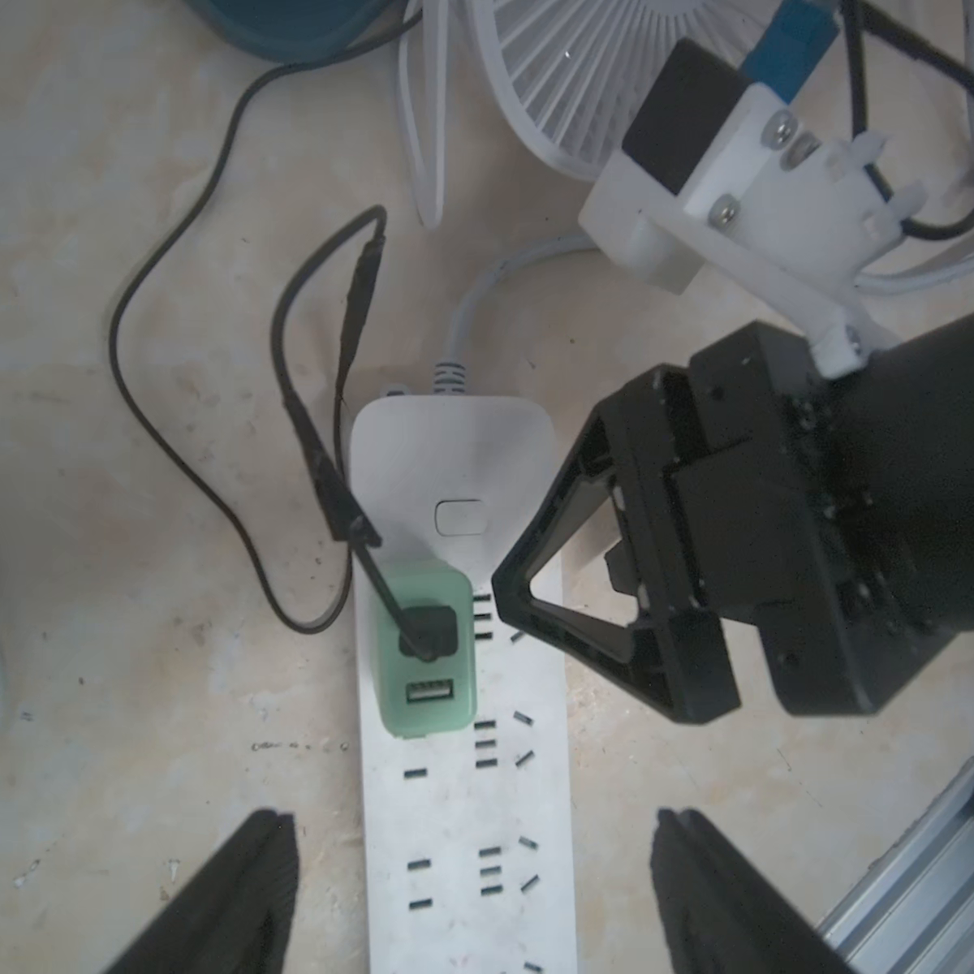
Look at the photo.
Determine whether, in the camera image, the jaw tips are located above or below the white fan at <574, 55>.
Below.
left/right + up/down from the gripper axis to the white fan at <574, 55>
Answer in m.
Right 0.038 metres / up 0.125 metres.
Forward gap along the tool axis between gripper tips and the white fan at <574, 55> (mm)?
Approximately 141 millimetres.
